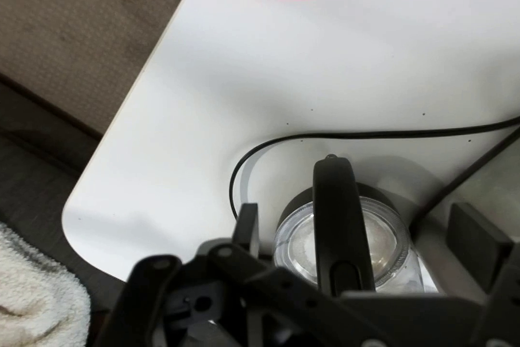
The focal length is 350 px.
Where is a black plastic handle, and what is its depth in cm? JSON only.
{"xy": [342, 247], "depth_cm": 23.5}
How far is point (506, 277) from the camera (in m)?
0.094
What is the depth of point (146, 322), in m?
0.085
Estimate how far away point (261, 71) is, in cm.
33.3
